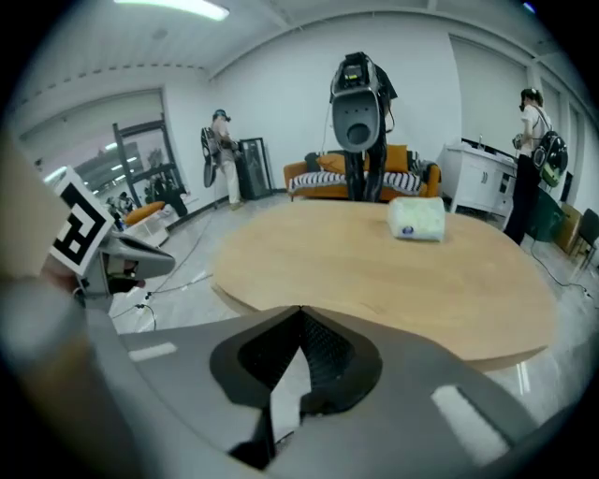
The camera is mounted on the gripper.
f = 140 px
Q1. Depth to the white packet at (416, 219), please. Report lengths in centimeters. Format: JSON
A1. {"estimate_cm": 27.4}

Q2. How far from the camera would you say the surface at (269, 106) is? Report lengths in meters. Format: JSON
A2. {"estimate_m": 1.764}

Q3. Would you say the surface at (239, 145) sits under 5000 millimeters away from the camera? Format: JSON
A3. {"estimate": true}

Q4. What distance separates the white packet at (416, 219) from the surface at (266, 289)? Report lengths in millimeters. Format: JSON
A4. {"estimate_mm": 361}

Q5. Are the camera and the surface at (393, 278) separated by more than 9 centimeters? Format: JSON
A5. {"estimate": true}

